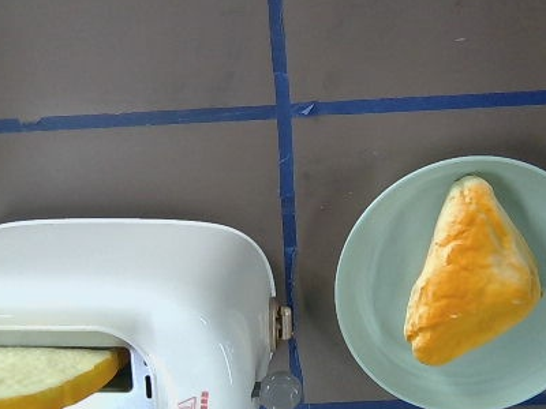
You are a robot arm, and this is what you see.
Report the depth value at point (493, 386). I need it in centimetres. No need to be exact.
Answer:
about 47 cm
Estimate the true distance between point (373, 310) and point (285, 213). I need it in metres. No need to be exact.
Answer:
about 0.10 m
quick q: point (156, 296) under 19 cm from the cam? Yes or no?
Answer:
no
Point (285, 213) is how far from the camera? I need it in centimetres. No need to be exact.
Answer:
about 47 cm
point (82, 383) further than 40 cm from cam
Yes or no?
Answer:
no
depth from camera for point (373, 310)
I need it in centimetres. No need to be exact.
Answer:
about 48 cm
